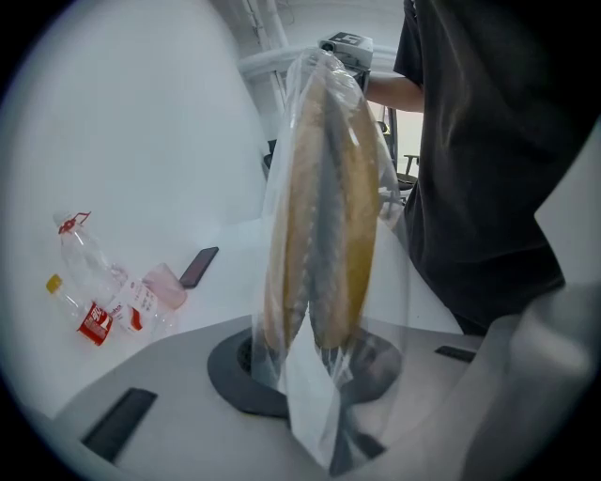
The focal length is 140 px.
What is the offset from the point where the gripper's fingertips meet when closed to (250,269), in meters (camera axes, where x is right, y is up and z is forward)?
(-0.133, -0.017, 0.221)

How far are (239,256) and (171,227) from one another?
23.0 cm

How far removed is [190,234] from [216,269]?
0.175m

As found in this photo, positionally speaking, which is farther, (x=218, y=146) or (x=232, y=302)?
(x=218, y=146)

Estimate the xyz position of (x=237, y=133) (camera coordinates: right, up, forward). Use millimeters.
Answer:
(-470, 778, 837)

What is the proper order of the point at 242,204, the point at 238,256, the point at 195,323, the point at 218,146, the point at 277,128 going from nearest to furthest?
the point at 195,323 < the point at 238,256 < the point at 218,146 < the point at 242,204 < the point at 277,128

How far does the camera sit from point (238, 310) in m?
0.243

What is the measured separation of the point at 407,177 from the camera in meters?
1.482

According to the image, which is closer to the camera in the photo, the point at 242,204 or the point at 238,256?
the point at 238,256

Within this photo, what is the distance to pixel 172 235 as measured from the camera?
329 mm

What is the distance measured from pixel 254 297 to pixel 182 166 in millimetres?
505

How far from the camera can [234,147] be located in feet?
2.567

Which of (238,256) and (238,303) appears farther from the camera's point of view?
(238,256)

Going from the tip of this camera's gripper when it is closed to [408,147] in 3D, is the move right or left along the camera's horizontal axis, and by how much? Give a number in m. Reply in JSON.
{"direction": "right", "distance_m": 1.727}

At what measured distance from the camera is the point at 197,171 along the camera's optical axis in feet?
1.500

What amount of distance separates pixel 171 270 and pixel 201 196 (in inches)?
12.01

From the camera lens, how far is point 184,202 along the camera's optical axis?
0.387 meters

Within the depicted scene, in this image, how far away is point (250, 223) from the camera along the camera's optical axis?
21.48 inches

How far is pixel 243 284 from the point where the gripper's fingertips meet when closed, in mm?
234

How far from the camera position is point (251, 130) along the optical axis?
1139 mm

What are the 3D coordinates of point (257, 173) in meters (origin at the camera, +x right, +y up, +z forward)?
(-0.401, 0.614, 1.195)

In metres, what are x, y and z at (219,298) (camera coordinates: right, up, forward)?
(-0.181, -0.128, 0.273)

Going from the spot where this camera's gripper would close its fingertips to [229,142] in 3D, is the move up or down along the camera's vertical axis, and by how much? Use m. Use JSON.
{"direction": "up", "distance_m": 0.669}

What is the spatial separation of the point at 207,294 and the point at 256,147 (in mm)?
1461

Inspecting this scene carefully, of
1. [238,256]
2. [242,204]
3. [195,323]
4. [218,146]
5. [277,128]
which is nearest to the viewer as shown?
[195,323]

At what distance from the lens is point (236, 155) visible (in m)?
0.803

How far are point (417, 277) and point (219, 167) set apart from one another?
86.7 cm
